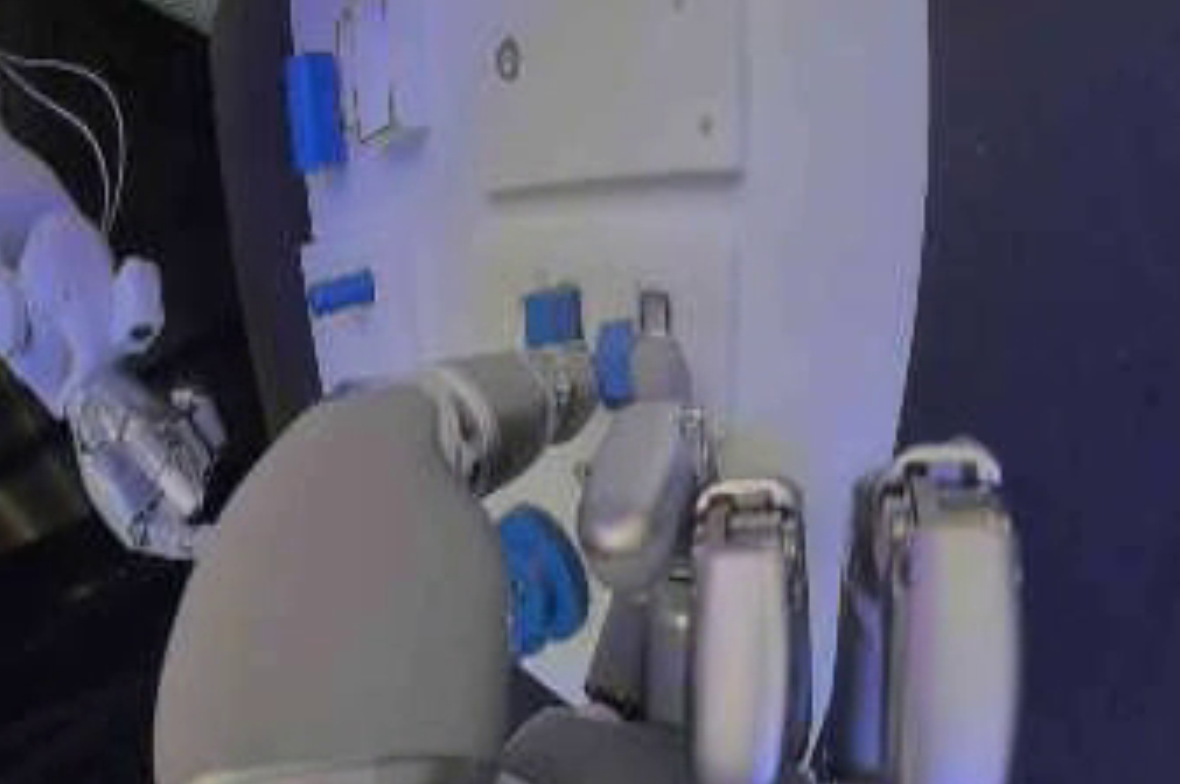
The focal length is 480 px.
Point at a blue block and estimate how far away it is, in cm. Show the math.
Position in the image: (313, 82)
Opposite edges: (309, 53), (320, 168)
Size in the image = sqrt((320 - 309)^2 + (168 - 53)^2) = 116 px
Actual size: about 5.9 cm
Depth = focal length * actual size / size in the image = 480 * 5.9 / 116 = 24.4 cm
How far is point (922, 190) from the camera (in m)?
0.097
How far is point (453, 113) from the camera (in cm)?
19.2
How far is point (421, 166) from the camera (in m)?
0.216
